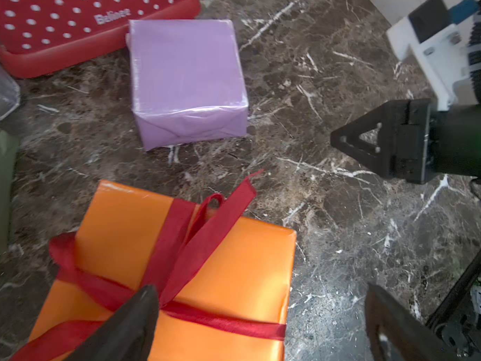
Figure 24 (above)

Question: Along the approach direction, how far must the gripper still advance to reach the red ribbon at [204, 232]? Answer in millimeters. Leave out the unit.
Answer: 83

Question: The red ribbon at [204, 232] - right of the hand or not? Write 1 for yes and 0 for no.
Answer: 0

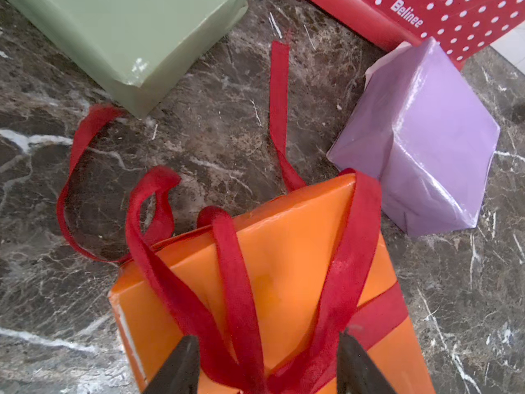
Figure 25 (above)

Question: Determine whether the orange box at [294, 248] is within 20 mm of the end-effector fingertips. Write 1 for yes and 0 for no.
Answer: 0

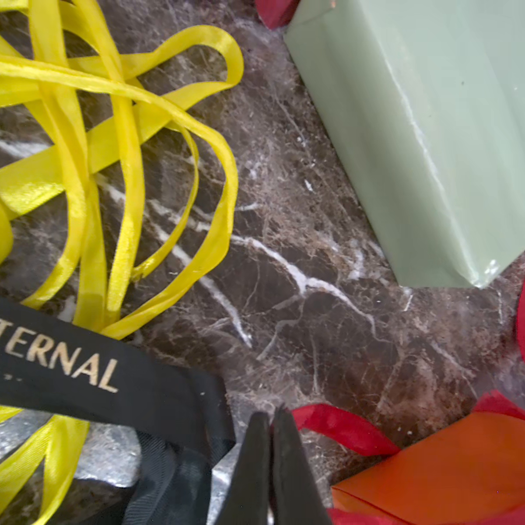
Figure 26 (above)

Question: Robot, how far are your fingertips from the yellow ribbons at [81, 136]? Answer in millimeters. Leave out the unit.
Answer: 138

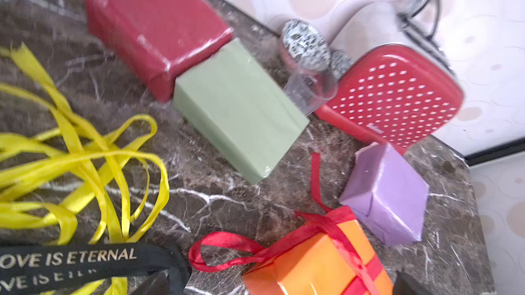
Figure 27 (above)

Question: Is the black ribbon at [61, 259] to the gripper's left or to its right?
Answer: left

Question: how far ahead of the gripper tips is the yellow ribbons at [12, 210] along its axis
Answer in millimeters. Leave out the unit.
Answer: 111

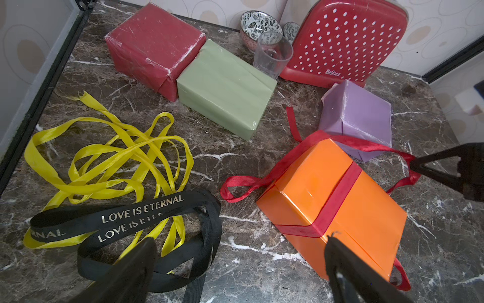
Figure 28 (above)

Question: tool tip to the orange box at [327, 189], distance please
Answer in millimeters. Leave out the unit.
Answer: 200

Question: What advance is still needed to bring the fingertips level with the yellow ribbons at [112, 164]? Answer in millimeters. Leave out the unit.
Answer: 176

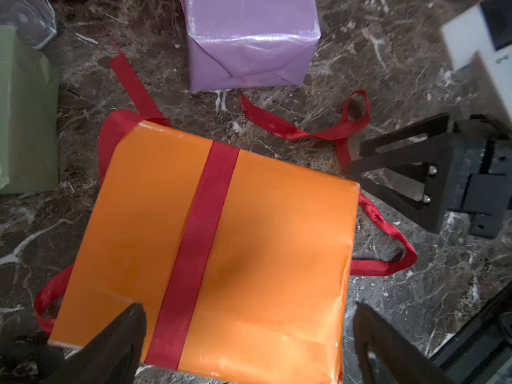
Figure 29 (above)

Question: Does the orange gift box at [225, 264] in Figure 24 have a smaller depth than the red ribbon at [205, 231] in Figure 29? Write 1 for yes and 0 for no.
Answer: 0

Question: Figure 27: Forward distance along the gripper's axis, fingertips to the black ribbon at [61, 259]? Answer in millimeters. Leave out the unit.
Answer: 97

